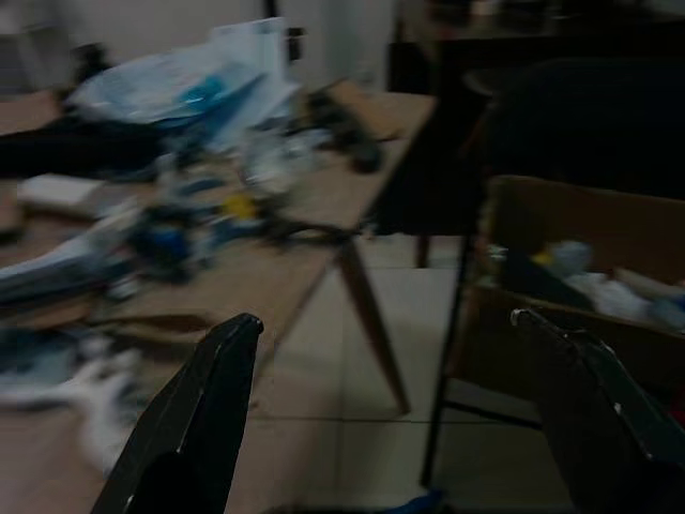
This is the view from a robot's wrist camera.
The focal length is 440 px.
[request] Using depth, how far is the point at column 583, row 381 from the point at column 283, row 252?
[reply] ~26.8cm
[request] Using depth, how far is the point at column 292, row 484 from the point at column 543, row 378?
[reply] ~89.0cm
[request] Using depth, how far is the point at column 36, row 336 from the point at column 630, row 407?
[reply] ~30.5cm
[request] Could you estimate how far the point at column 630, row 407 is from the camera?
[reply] ~7.1cm
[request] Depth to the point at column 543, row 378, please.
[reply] ~9.6cm
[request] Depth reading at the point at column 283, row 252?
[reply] ~33.0cm
